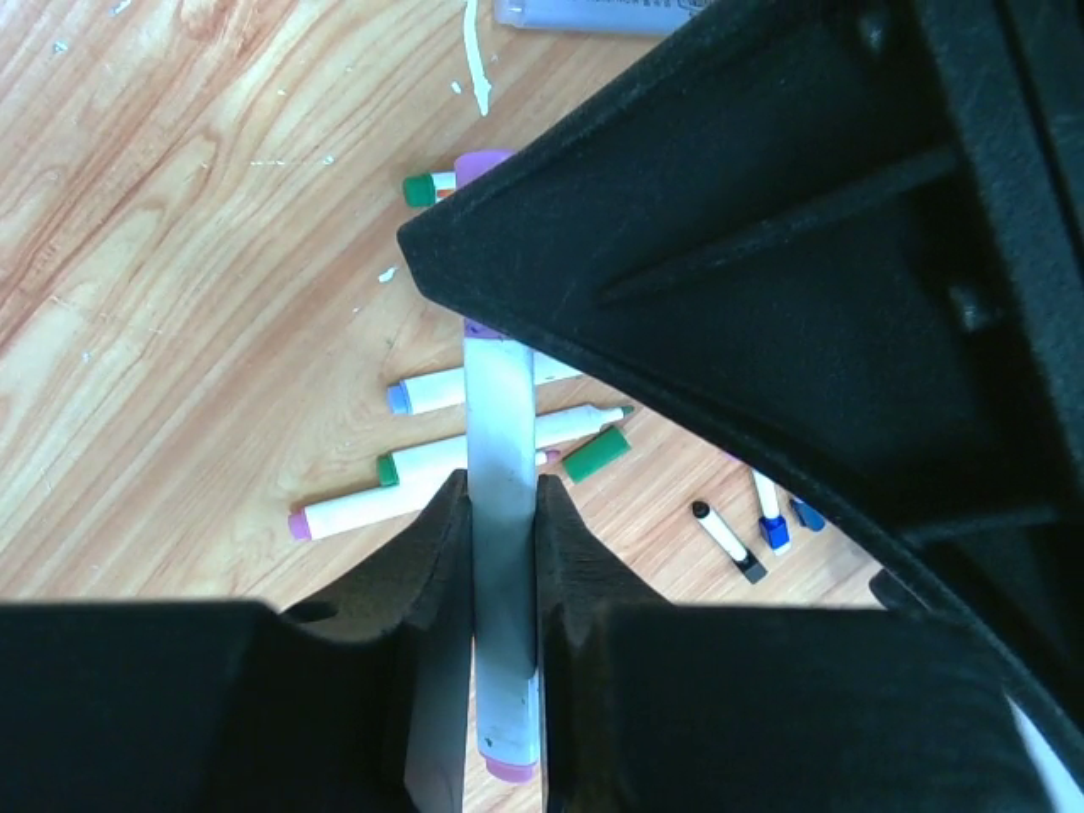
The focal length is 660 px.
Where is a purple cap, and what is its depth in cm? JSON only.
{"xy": [514, 771], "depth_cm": 12.7}
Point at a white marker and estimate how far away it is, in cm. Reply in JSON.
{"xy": [424, 393], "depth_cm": 23.7}
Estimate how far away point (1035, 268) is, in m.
0.061
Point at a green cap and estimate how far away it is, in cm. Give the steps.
Position in the image: (607, 447)
Edge pixels: (567, 473), (624, 436)
Apparent size = √((624 − 567)² + (473 − 436)²) = 68 px
Physical size ≈ 3.0 cm
Distance from the camera = focal length × physical size / apparent size = 660 × 3.0 / 68 = 29.1 cm
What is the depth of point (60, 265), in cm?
17.6
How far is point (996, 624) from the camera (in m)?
0.081
